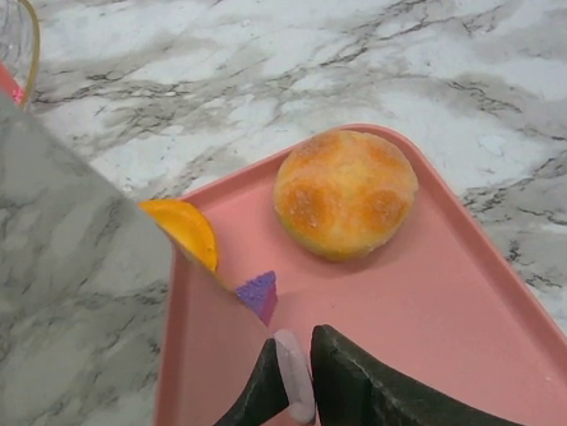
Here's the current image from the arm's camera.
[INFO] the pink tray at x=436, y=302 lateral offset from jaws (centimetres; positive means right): 10.7
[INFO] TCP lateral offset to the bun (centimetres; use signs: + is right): 6.2
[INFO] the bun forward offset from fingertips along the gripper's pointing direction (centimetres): 9.2
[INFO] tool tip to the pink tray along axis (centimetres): 5.8
